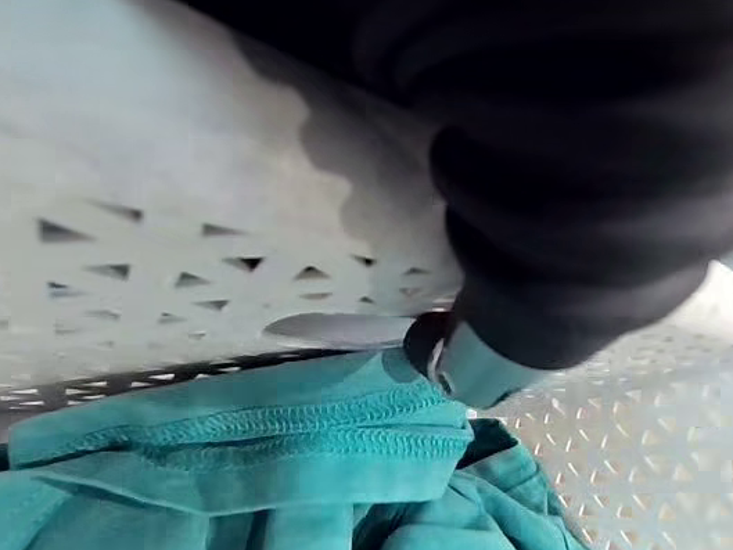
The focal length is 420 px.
* **3D distance between the teal cloth located at (270,514) and the spot at (538,344):** 9.0 centimeters
* **estimated 3D distance, the spot at (281,256) to the spot at (640,279):** 5.4 centimeters
* **range to the teal cloth located at (270,514):** 11.1 centimeters
* **est. distance the spot at (258,471) to the spot at (358,446):** 2.8 centimeters
